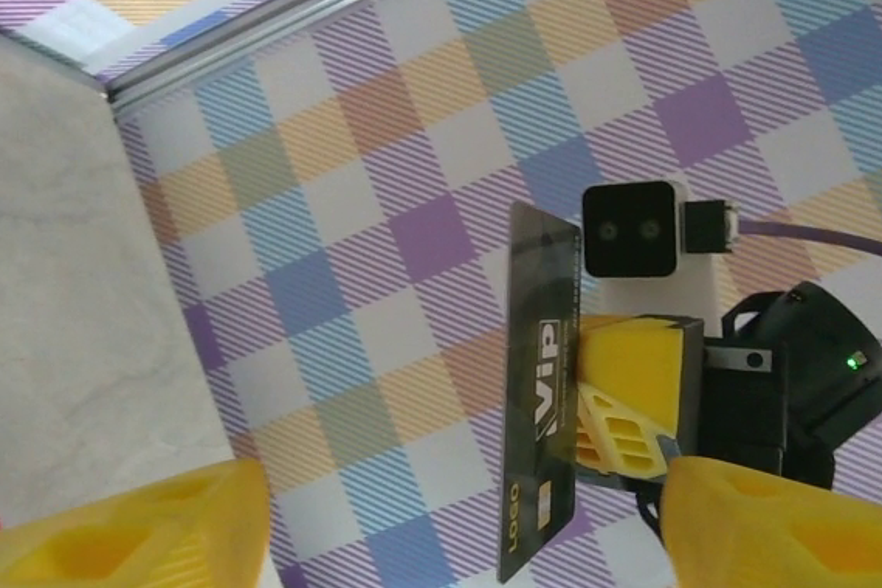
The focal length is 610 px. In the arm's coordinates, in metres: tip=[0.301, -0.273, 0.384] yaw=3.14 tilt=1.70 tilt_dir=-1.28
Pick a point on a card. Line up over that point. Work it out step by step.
Card: at (537, 383)
Going straight down, the gripper lands: left of the picture
Gap right in the picture: about 0.012 m
Gap up in the picture: about 0.060 m
Picture right, in the arm's axes = (cos(yaw), sin(yaw)) = (cos(3.14), sin(3.14)) = (-1.000, 0.002)
Picture up, in the arm's axes = (-sin(yaw), cos(yaw)) = (-0.002, -1.000)
Move = gap right * picture right + gap up * picture up = 0.012 * (-1.000, 0.002) + 0.060 * (-0.002, -1.000) = (-0.012, -0.060) m
Goal = tip + move = (0.301, -0.273) + (-0.012, -0.060) = (0.289, -0.333) m
Distance to move = sqrt((-0.012)^2 + (-0.060)^2) = 0.061 m
Lined up to begin with (within 0.02 m)? 0.061 >= 0.02, so no
